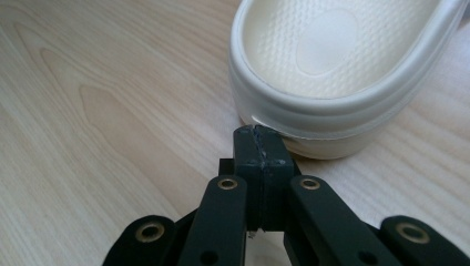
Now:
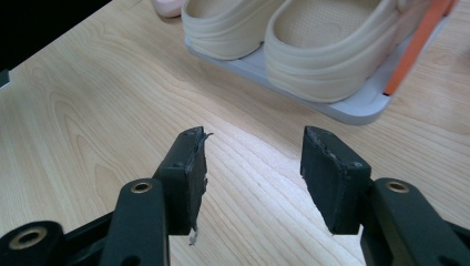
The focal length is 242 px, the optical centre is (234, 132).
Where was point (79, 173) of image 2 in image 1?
[54, 97]
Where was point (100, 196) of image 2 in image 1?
[94, 126]
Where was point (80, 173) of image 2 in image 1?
[55, 97]
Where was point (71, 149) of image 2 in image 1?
[34, 66]
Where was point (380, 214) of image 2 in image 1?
on the gripper
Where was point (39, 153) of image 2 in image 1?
out of view
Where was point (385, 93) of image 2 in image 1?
out of view
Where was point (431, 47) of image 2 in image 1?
out of view
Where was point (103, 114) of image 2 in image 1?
[79, 20]
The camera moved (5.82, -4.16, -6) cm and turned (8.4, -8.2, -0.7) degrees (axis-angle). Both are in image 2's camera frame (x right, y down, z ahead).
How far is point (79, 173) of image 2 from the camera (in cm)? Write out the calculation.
Same point in image 1: (54, 97)
Lens distortion: small
Corrected for the turn = (54, 97) rotated by (-8.4, 8.2, 0.7) degrees = (105, 132)
Disparity in y = 132 - 173 = -41 px
Pixels from centre = 132 - 132 = 0 px
Depth = (focal length * move down - pixels from centre * move ahead) / disparity = (242 * (-4.16) - 0 * (-6)) / (-41) = (-1006.72 - 0) / (-41) = -1006.72 / (-41) = 24.6 cm
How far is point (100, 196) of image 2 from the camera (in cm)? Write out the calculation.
Same point in image 1: (94, 126)
Lens distortion: small
Corrected for the turn = (94, 126) rotated by (-8.4, 8.2, 0.7) degrees = (136, 159)
Disparity in y = 159 - 196 = -37 px
Pixels from centre = 159 - 132 = 27 px
Depth = (focal length * move down - pixels from centre * move ahead) / disparity = (242 * (-4.16) - 27 * (-6)) / (-37) = (-1006.72 - (-162)) / (-37) = -844.72 / (-37) = 22.8 cm
